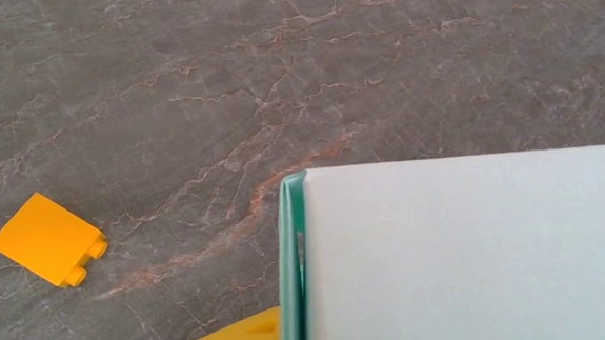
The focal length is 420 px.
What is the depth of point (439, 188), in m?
0.06
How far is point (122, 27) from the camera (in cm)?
26.4
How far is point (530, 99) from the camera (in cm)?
33.9
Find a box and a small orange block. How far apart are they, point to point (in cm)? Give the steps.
Box: pixel (469, 290), depth: about 4.8 cm
Small orange block: pixel (43, 237), depth: about 20.0 cm
Offset across the image: about 14.8 cm
Depth offset = 20.0 - 4.8 = 15.2 cm
Distance = sqrt(offset across the image^2 + depth offset^2) = sqrt(14.8^2 + 15.2^2) = 21.2 cm
